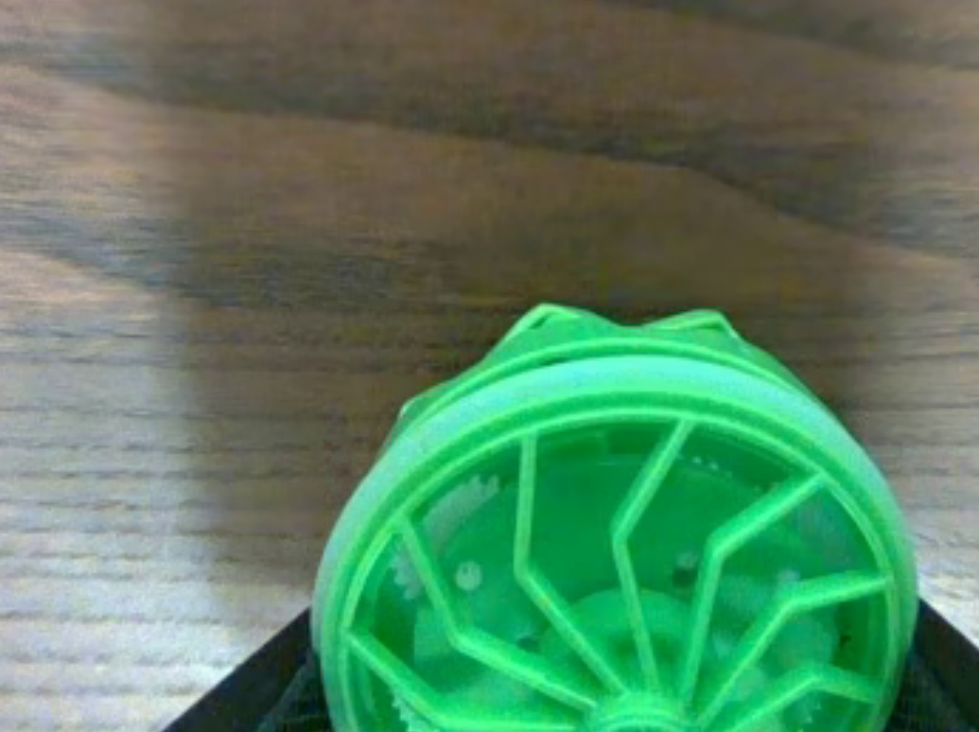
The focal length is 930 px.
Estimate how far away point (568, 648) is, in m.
0.074
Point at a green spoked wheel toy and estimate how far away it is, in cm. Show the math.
Pixel: (617, 597)
Edge pixels: (322, 566), (912, 566)
Apparent span = 912 - 322 = 590 px
Real span ≈ 4.9 cm
Distance from the camera = focal length · real span / apparent span = 930 · 4.9 / 590 = 7.7 cm
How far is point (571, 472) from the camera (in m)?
0.074
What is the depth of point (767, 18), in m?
0.091
